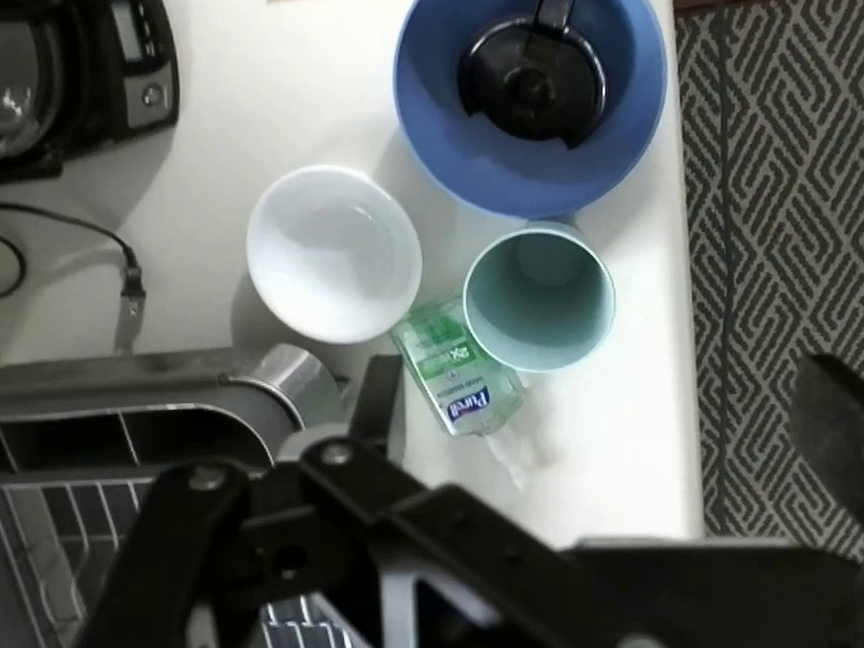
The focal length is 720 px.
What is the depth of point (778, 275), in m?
1.440
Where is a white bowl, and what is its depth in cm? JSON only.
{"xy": [334, 240], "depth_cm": 56.7}
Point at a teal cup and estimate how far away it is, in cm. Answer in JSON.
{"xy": [540, 294], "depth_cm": 53.3}
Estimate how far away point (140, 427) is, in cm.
48.1
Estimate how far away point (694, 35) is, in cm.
133.8
